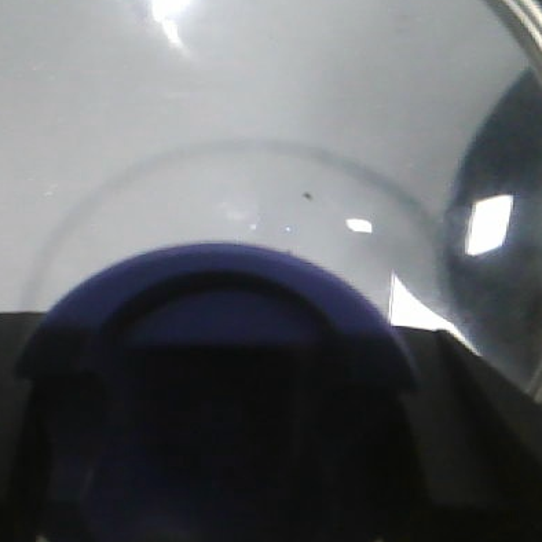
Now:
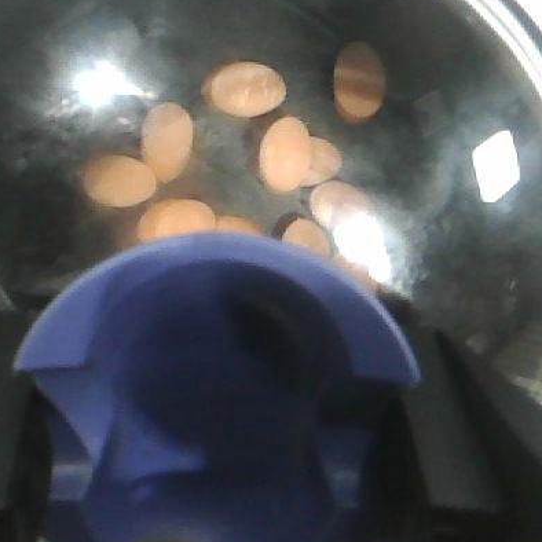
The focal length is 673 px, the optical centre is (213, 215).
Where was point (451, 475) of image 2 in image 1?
on the gripper
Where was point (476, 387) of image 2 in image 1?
on the gripper
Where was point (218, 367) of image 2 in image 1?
moved
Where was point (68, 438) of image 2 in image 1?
moved
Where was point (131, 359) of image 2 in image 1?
moved
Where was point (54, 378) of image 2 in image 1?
moved
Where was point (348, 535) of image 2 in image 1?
on the gripper
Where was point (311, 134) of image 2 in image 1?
out of view
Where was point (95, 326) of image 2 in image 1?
moved
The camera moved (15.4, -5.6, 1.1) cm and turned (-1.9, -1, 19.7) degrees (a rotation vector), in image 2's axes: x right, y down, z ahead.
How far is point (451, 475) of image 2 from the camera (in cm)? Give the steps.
Match in image 1: it moves with the camera, so can't triangulate
Estimated depth ≈ 8.2 cm
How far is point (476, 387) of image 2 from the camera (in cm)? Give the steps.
Match in image 1: it moves with the camera, so can't triangulate
Estimated depth ≈ 9.0 cm
